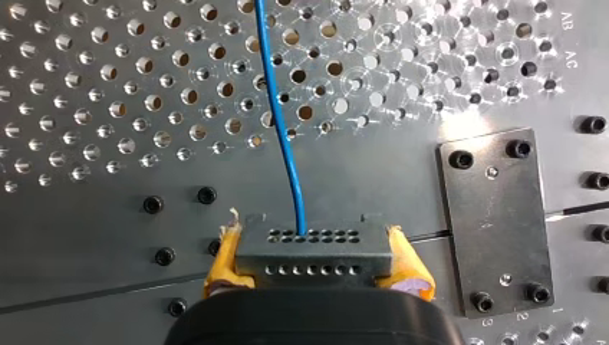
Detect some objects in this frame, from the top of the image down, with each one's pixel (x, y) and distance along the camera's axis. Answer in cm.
black bolt: [591, 124]; 22.8 cm
black bolt: [517, 148]; 22.7 cm
black bolt: [461, 160]; 23.1 cm
black bolt: [207, 194]; 24.0 cm
black bolt: [152, 204]; 24.2 cm
gray metal plate: [496, 213]; 23.5 cm
black bolt: [214, 245]; 24.4 cm
black bolt: [164, 256]; 24.5 cm
black bolt: [539, 293]; 23.9 cm
black bolt: [483, 302]; 24.1 cm
black bolt: [177, 306]; 25.0 cm

